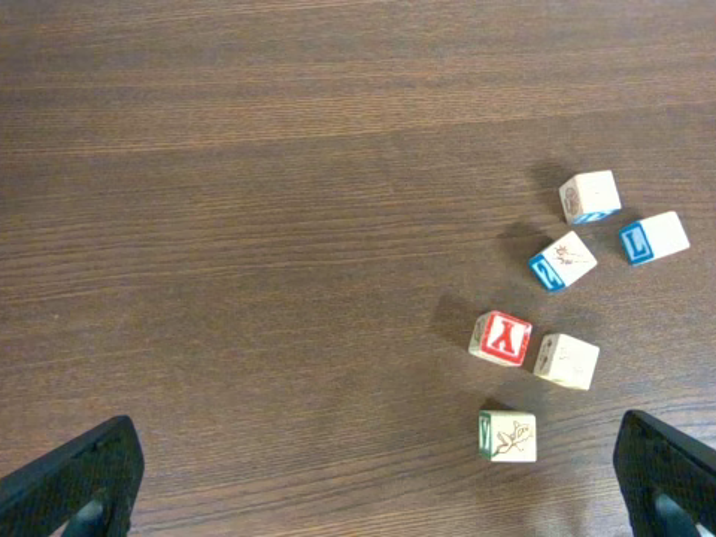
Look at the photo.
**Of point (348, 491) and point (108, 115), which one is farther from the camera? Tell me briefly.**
Point (108, 115), it's more distant.

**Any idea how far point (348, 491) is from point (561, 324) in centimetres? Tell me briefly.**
Best guess: 19.8 cm.

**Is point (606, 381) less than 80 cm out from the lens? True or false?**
True

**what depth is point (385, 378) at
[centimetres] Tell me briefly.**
About 34.9 cm from the camera.

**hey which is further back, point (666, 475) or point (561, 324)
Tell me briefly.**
Point (561, 324), by depth.

